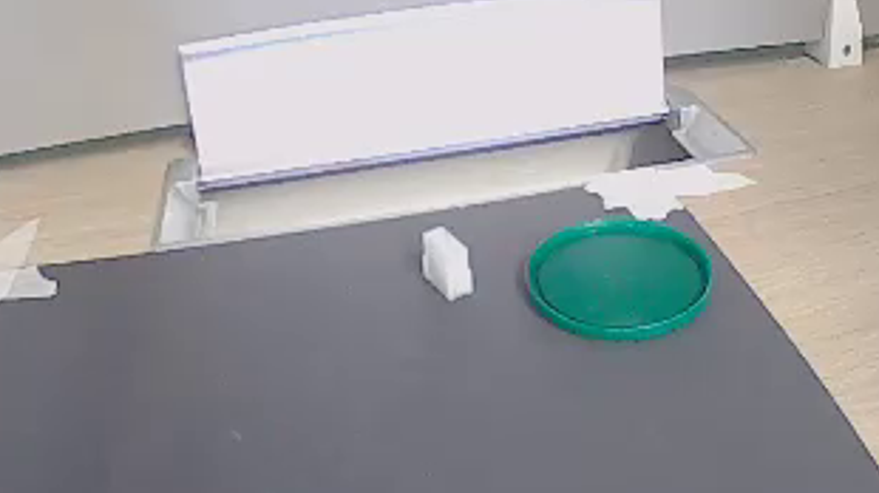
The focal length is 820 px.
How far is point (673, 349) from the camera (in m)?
0.303
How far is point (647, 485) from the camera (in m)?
0.241
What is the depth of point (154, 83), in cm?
50.0
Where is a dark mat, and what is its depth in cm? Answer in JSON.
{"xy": [344, 437], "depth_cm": 28.2}
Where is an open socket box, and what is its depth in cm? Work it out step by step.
Pixel: (429, 83)
Edges: (194, 141), (665, 74)
Apparent span = √((665 - 194)² + (141 - 74)²) = 476 px
Physical span ≈ 31.4 cm
Distance from the camera = focal length · physical span / apparent span = 820 · 31.4 / 476 = 54.1 cm
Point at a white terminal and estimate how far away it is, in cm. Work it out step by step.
Pixel: (446, 264)
Edges: (439, 226), (452, 302)
Apparent span = √((452 - 439)² + (302 - 226)²) = 77 px
Physical span ≈ 3.4 cm
Distance from the camera = focal length · physical span / apparent span = 820 · 3.4 / 77 = 36.2 cm
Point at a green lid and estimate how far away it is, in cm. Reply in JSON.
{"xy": [619, 279], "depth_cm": 35.1}
